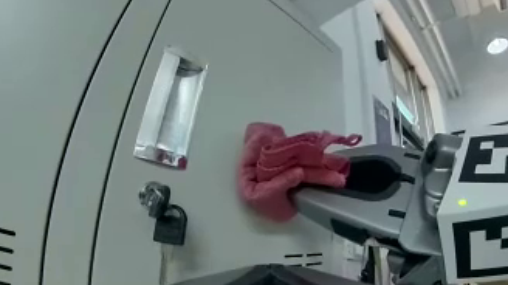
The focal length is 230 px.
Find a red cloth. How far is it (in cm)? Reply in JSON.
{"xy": [276, 164], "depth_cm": 17.9}
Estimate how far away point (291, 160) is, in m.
0.18
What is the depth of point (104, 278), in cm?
13.0
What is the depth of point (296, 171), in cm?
18.0
